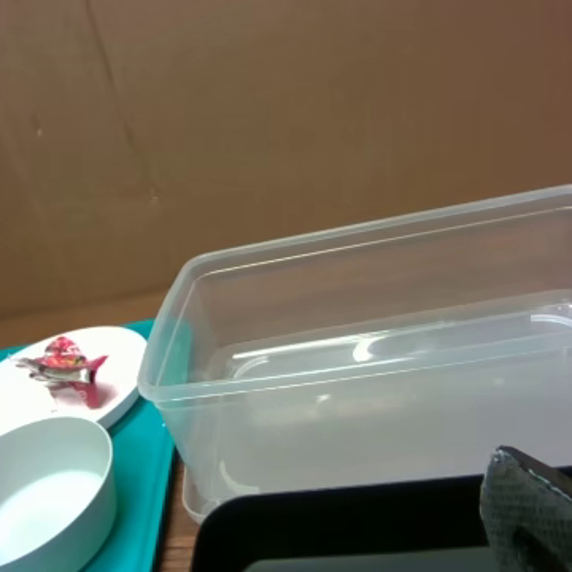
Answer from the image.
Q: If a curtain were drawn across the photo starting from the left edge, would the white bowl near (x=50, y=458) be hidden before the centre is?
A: yes
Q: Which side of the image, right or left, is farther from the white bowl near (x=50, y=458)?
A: right
